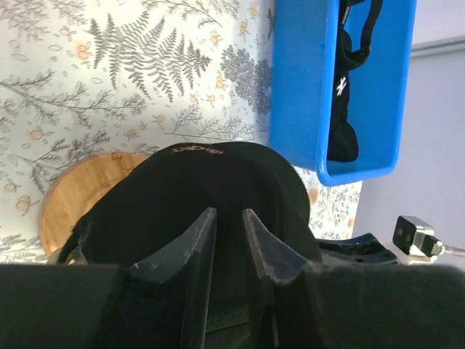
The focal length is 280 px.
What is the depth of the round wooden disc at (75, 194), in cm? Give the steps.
Actual span: about 11.2 cm
Edge pixels: (39, 233), (117, 151)
Apparent span = sqrt((117 - 39)^2 + (233 - 151)^2) = 113 px
Distance from the camera = focal length * actual span / apparent span = 280 * 11.2 / 113 = 27.8 cm
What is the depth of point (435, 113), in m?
0.730
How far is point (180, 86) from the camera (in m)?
0.367
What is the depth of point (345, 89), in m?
0.555
